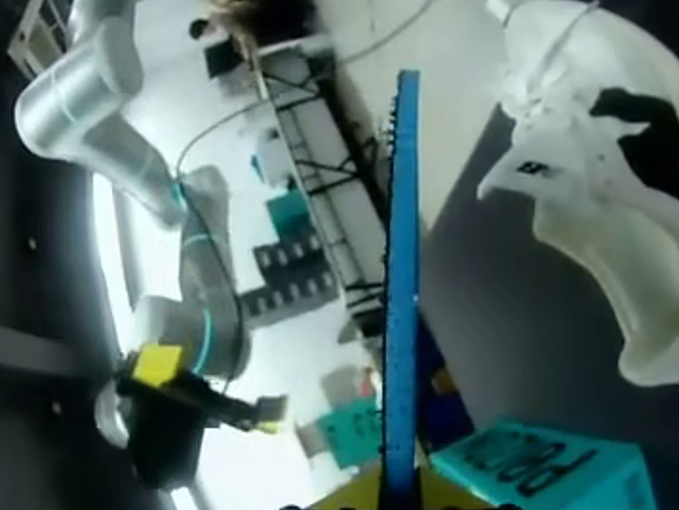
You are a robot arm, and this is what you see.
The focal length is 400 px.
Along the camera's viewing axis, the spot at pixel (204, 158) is 3.524 metres out.
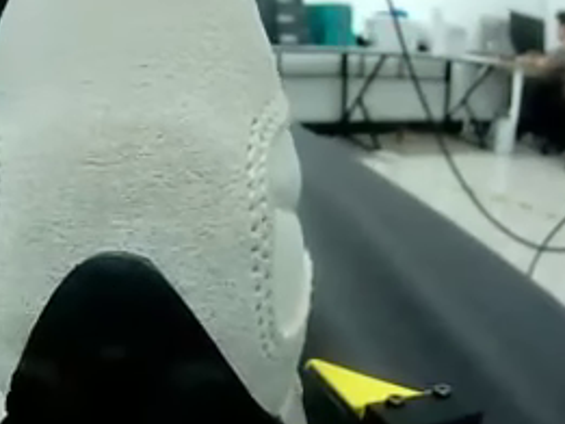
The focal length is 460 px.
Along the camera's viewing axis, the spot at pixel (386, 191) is 0.314 metres out.
